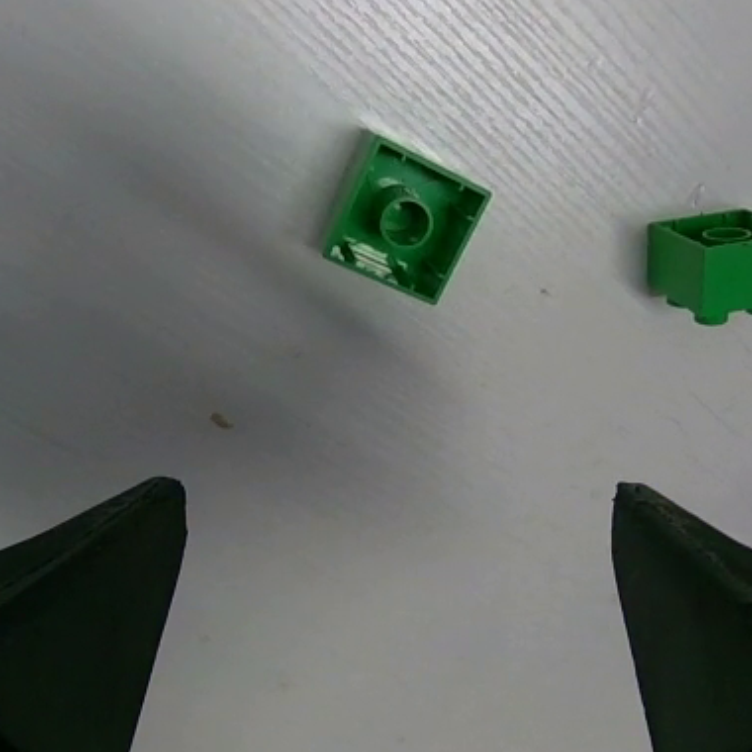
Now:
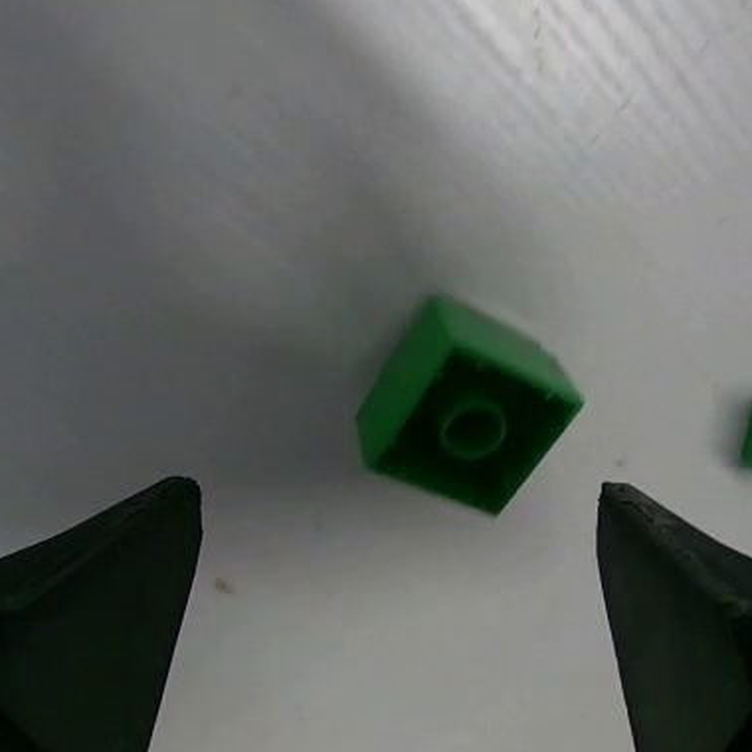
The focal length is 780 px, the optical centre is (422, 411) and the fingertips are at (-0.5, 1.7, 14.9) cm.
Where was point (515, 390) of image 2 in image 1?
[433, 188]
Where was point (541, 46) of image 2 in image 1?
out of view
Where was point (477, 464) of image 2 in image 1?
[411, 255]
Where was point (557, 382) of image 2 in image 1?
[468, 182]
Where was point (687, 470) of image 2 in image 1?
[607, 300]
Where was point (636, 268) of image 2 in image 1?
[527, 107]
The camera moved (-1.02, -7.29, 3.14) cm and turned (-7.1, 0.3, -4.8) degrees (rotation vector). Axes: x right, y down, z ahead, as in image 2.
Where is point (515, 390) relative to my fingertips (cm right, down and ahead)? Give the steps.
Same point in image 1: (433, 188)
Lens distortion: small
Corrected for the turn = (433, 188) rotated by (7.1, -0.3, 4.8) degrees = (453, 81)
Disparity in y = 81 - 390 = -309 px
Pixels from centre = 81 - 411 = -330 px
Depth = (focal length * move down - pixels from centre * move ahead) / disparity = (780 * (-7.29) - (-330) * 3.14) / (-309) = (-5686.2 - (-1036.2)) / (-309) = -4650 / (-309) = 15.0 cm
Right of the camera = (x - centre x) * depth / focal length = (515 - 422) * 15.0 / 780 = 1.8 cm
Down from the camera = (y - centre y) * depth / focal length = (390 - 411) * 15.0 / 780 = -0.4 cm
From the fingertips = (right, down, depth) - fingertips = (1.8, -0.4, 15.0) - (-0.5, 1.7, 14.9) = (2.3, -2.1, 0.1) cm
Between the fingers? no
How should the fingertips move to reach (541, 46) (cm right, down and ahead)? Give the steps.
Same point in image 1: out of view, so can't triangulate
Depth: about 13.5 cm
Right of the camera = (x - centre x) * depth / focal length = (541 - 422) * 13.5 / 780 = 2.1 cm
Down from the camera = (y - centre y) * depth / focal length = (46 - 411) * 13.5 / 780 = -6.3 cm
From the fingertips = (right, down, depth) - fingertips = (2.1, -6.3, 13.5) - (-0.5, 1.7, 14.9) = (2.6, -8.0, -1.4) cm
Between the fingers? no
